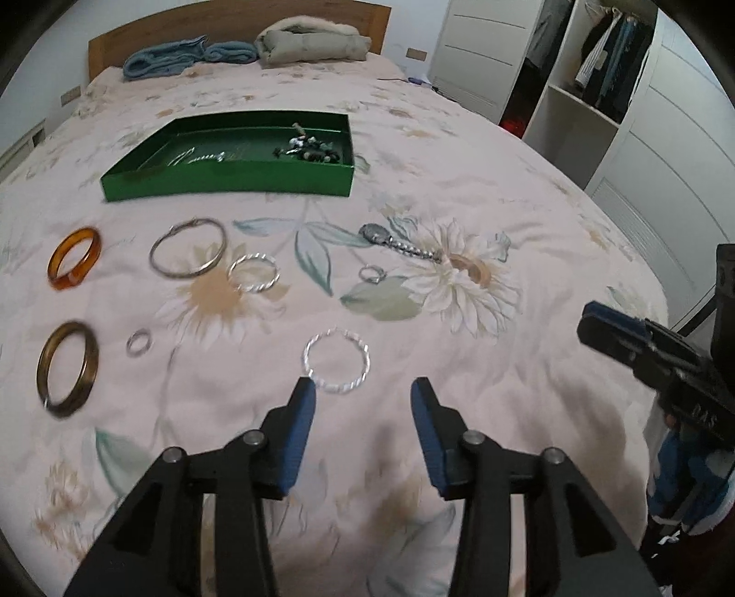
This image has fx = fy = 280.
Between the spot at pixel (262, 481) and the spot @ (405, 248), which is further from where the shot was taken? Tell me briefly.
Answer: The more distant is the spot @ (405, 248).
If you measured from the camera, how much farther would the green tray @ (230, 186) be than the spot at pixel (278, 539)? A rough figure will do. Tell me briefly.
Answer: Approximately 14 cm.
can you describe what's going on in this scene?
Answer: a two-fingered gripper is reaching over a bed with a floral cover, where bangles, rings and other jewelry are spread out. a green tray with more small items sits further back. there's a wooden headboard behind it and an open wardrobe with hanging clothes to the right.
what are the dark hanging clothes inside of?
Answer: they're inside the open white wardrobe.
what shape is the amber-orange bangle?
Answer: it's a round ring shape with an open middle.
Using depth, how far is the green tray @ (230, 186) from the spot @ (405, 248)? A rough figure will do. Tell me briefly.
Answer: It's about 18 cm.
